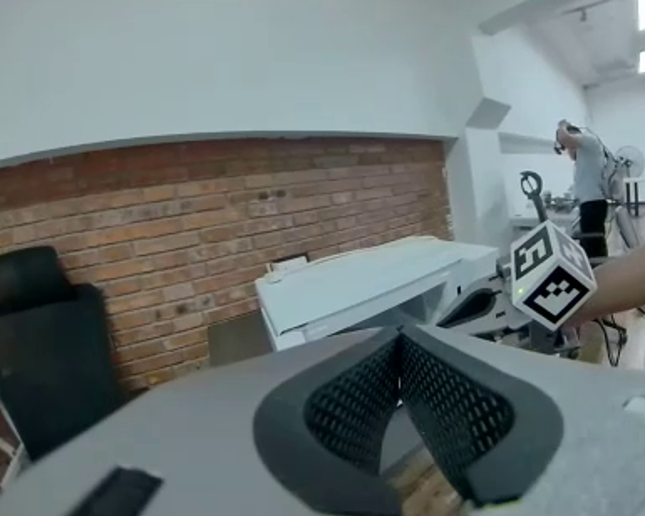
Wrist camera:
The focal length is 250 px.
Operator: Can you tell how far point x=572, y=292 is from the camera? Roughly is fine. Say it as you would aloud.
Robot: Seventeen centimetres.
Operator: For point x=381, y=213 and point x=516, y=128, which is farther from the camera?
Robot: Point x=516, y=128.
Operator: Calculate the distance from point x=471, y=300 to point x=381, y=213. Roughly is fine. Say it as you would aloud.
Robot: One hundred centimetres.
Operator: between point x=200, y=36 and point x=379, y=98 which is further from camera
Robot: Point x=379, y=98.
